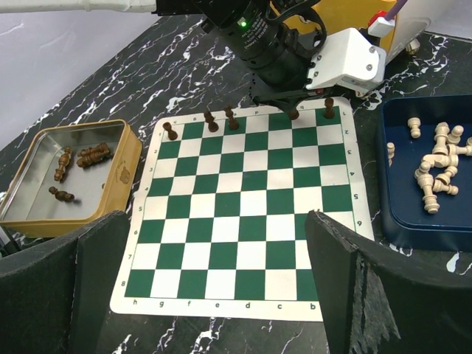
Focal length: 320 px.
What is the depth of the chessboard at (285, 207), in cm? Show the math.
Actual span ≈ 33.3 cm
Opposite edges: (134, 201), (368, 211)
Span in pixels = √((368 − 134)² + (211 − 201)²) = 234 px
Distance = focal length × actual span ÷ span in pixels = 320 × 33.3 ÷ 234 = 45.5 cm
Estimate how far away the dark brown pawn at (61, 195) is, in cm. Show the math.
Actual span ≈ 3.9 cm
Opposite edges: (49, 190), (72, 200)
Span in pixels = √((72 − 49)² + (200 − 190)²) = 25 px
Distance = focal length × actual span ÷ span in pixels = 320 × 3.9 ÷ 25 = 49.9 cm
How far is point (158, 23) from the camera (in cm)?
77.2
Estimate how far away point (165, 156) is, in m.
0.531
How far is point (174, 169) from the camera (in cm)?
51.1
